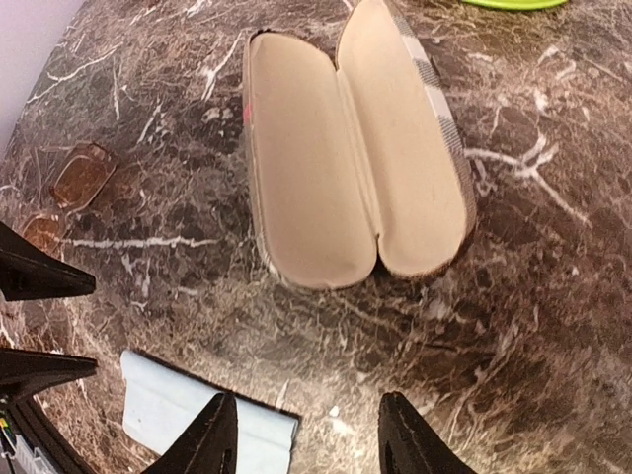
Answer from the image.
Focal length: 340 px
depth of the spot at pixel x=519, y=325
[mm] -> It's 141 millimeters away.
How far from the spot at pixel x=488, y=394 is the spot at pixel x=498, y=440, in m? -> I get 0.027 meters.
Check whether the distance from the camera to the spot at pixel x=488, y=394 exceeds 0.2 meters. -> No
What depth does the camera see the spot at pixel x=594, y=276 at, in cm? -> Close to 13.0 centimeters.
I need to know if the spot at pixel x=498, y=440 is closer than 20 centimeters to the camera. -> Yes
